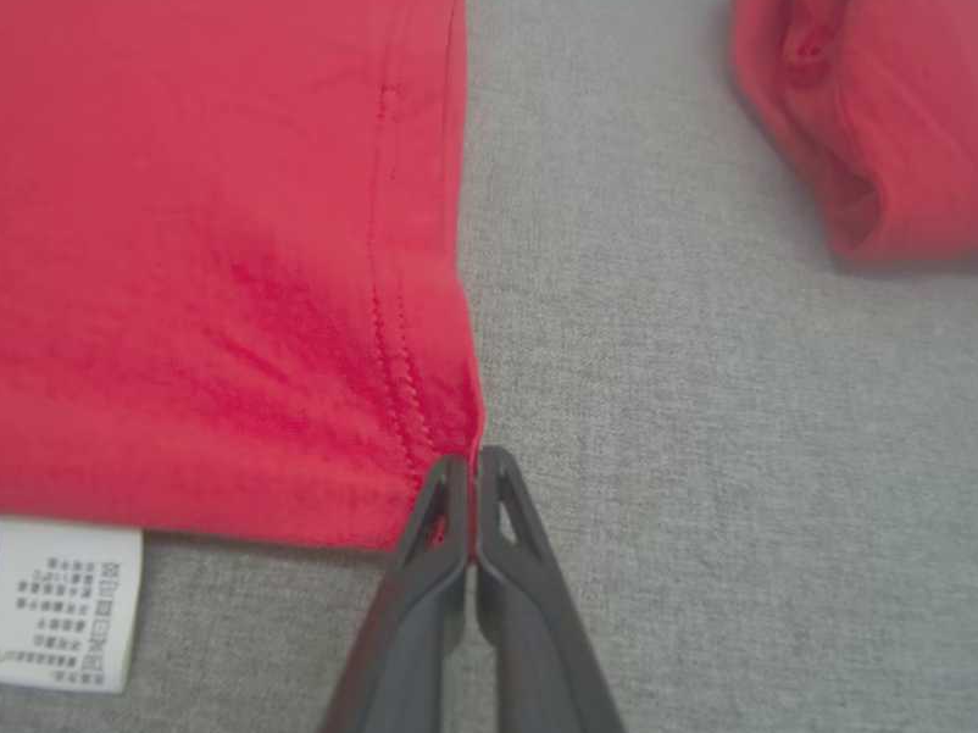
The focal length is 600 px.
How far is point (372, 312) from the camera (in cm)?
12.4
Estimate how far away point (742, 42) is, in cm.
19.6
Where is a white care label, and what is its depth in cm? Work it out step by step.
Pixel: (54, 643)
Opposite edges: (47, 689), (67, 523)
Size in pixels = √((67 - 47)² + (689 - 523)²) = 167 px
Physical size ≈ 2.7 cm
Depth = focal length × physical size / size in pixels = 600 × 2.7 / 167 = 9.7 cm
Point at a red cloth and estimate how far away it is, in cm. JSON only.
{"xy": [76, 295], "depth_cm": 12.4}
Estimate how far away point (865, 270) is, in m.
0.163
